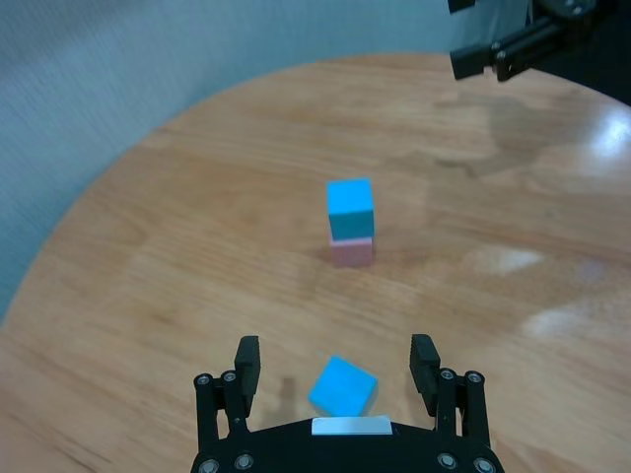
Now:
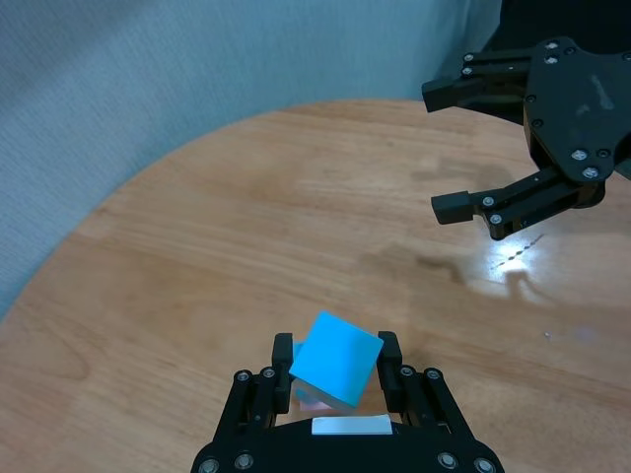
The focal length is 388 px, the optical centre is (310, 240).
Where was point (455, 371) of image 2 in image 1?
[466, 238]
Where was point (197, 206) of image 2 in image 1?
[245, 126]
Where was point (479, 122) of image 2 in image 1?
hidden
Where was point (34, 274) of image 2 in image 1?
[101, 175]
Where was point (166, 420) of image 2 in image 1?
[209, 271]
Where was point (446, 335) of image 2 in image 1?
[458, 213]
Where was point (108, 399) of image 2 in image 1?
[160, 257]
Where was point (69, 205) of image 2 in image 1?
[137, 119]
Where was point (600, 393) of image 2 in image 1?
[595, 253]
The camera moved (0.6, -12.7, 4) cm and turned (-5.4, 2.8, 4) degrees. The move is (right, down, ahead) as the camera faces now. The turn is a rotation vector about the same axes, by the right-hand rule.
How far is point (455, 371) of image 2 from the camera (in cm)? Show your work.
Same point in image 1: (466, 238)
Lens distortion: small
Without the rotation = (466, 238) rotated by (5.4, -2.8, -4) degrees = (443, 192)
Parallax in y = 192 - 371 = -179 px
Pixels from centre = 192 - 240 = -48 px
Depth = (focal length * move down - pixels from centre * move ahead) / parallax = (388 * (-12.7) - (-48) * 4) / (-179) = (-4927.6 - (-192)) / (-179) = -4735.6 / (-179) = 26.5 cm
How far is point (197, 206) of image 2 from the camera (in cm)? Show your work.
Same point in image 1: (245, 126)
Lens distortion: small
Without the rotation = (245, 126) rotated by (5.4, -2.8, -4) degrees = (213, 89)
Parallax in y = 89 - 206 = -117 px
Pixels from centre = 89 - 240 = -151 px
Depth = (focal length * move down - pixels from centre * move ahead) / parallax = (388 * (-12.7) - (-151) * 4) / (-117) = (-4927.6 - (-604)) / (-117) = -4323.6 / (-117) = 37.0 cm
